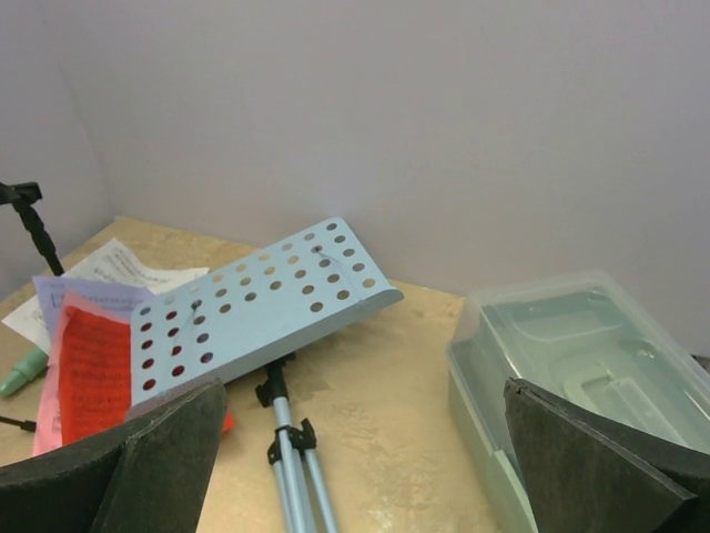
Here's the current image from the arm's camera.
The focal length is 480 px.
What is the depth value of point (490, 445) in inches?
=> ~19.7 inches.
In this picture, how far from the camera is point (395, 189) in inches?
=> ~31.0 inches.
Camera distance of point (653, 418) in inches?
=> ~16.0 inches.
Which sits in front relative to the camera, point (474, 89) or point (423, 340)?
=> Point (474, 89).
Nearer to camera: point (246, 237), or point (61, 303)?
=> Point (61, 303).
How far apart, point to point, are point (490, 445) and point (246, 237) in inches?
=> ~25.6 inches.
